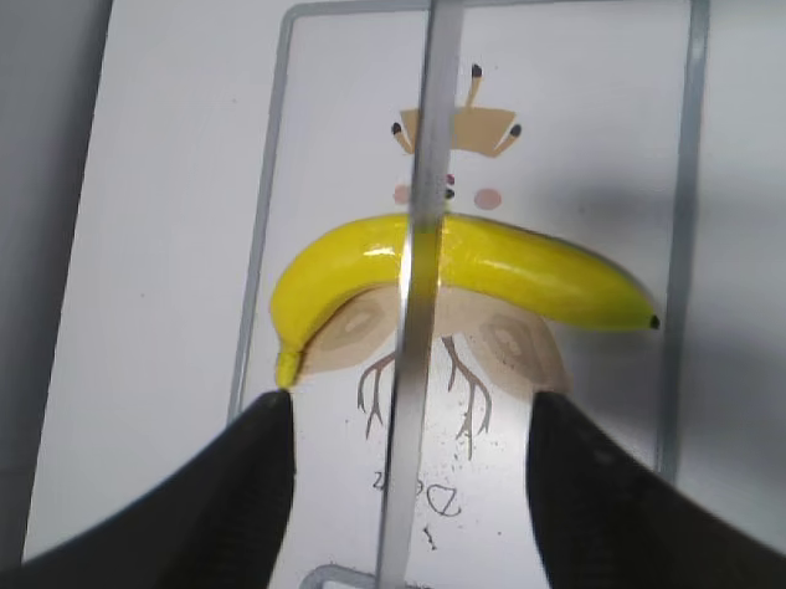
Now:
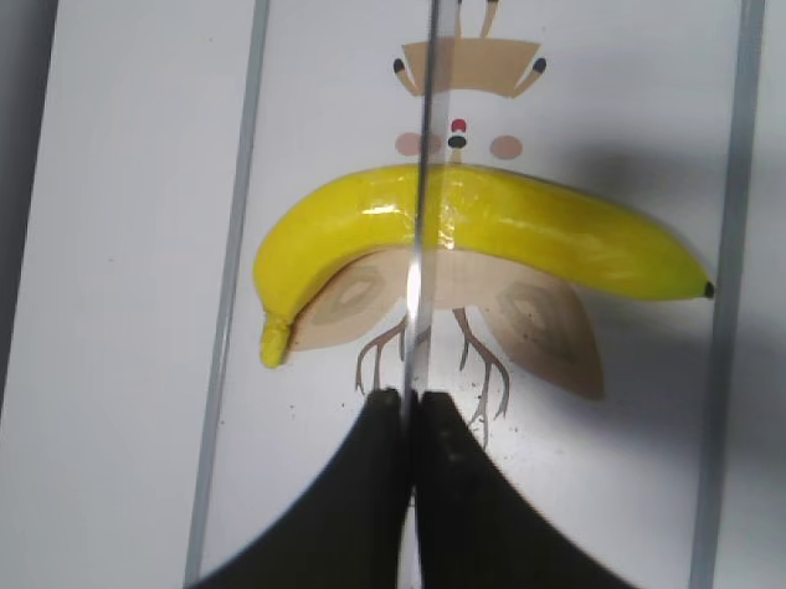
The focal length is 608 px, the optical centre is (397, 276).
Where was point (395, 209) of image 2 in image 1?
[391, 251]
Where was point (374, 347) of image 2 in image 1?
[374, 370]
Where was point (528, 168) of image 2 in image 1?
[505, 217]
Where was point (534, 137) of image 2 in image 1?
[511, 190]
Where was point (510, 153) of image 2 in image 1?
[491, 204]
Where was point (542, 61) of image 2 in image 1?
[517, 127]
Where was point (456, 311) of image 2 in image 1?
[444, 339]
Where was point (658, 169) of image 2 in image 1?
[615, 219]
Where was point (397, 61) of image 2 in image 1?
[395, 125]
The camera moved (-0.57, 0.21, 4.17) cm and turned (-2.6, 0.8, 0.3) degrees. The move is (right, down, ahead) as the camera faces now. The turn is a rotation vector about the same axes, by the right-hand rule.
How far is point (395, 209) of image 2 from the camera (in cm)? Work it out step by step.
Match in image 1: (391, 251)
Lens distortion: small
Without the rotation = (391, 251) rotated by (2.6, -0.8, -0.3) degrees = (382, 223)
Disparity in y = 223 − 209 = 14 px
Pixels from centre = 223 − 276 = -53 px
Depth = (focal length × move down − pixels from centre × move ahead) ÷ disparity = (608 × 0.21 − (-53) × 4.17) ÷ 14 = (127.68 − (-221.01)) ÷ 14 = 348.69 ÷ 14 = 24.9 cm
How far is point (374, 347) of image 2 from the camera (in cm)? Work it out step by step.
Match in image 1: (374, 370)
Lens distortion: small
Without the rotation = (374, 370) rotated by (2.6, -0.8, -0.3) degrees = (366, 342)
Disparity in x = 366 − 374 = -8 px, too small to triangulate
Depth ≈ 27.3 cm
